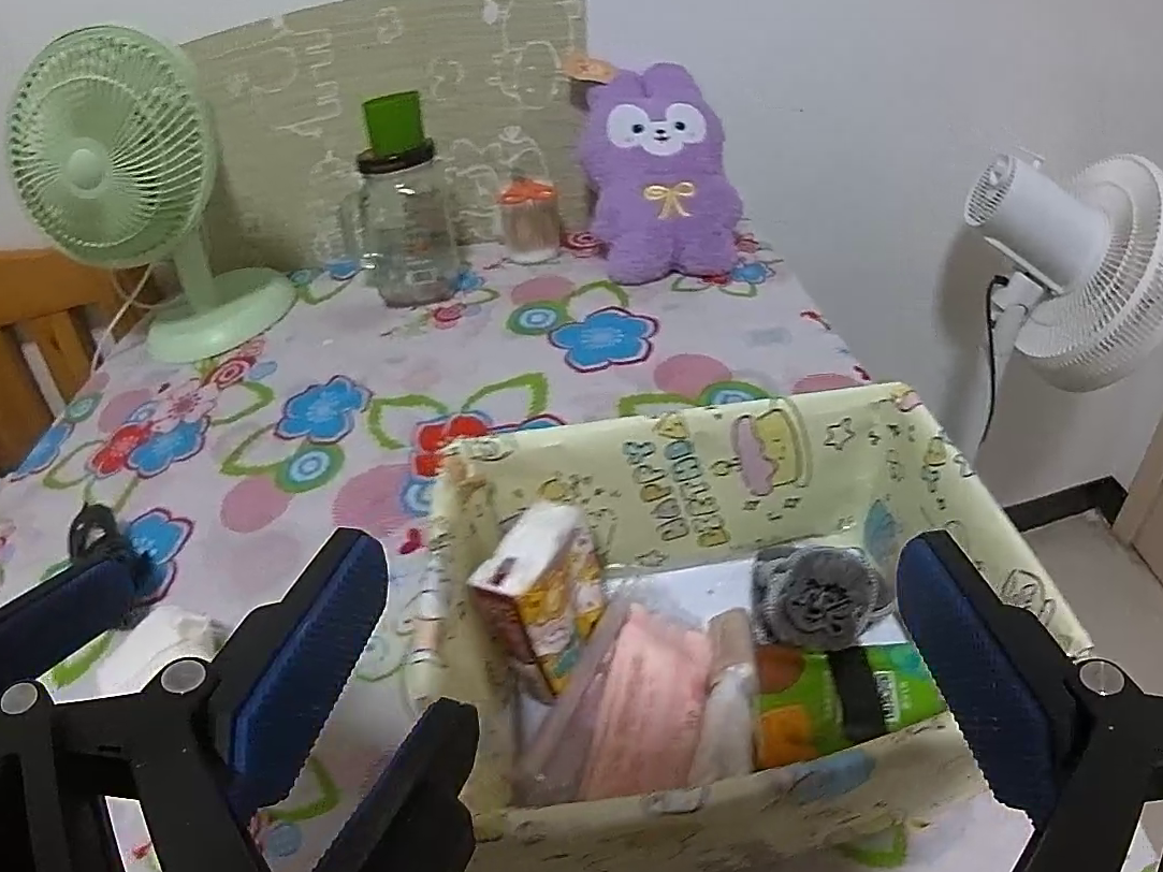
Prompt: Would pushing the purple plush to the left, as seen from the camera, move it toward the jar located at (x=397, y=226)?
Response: yes

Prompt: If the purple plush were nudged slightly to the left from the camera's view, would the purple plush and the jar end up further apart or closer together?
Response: closer together

